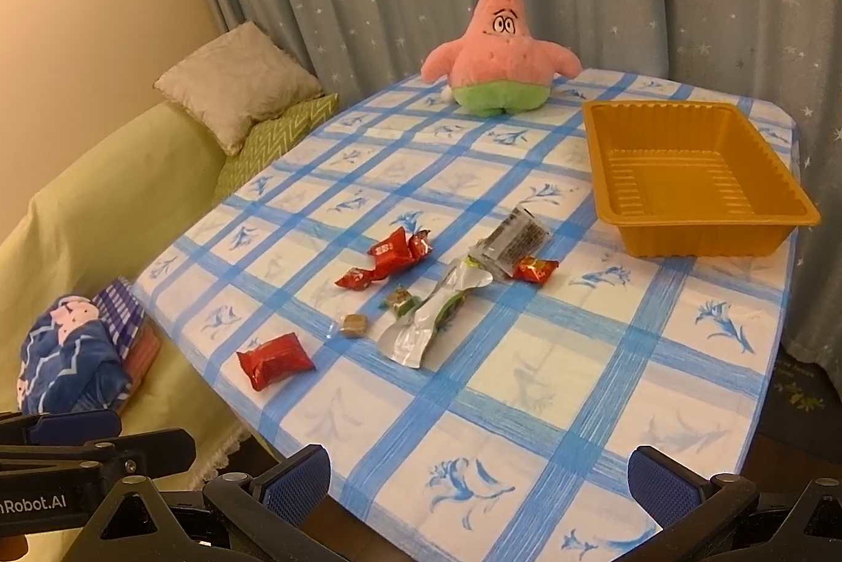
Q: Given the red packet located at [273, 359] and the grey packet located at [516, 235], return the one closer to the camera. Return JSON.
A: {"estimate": "red packet"}
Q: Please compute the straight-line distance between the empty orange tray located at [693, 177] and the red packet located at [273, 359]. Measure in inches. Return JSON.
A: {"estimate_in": 20.0}
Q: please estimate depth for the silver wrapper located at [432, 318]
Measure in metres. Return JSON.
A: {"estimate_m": 0.386}
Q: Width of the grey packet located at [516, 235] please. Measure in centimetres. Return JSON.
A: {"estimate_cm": 3.9}
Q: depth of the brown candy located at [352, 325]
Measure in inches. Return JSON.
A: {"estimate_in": 16.1}
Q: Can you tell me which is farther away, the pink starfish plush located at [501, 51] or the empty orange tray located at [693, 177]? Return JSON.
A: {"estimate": "pink starfish plush"}
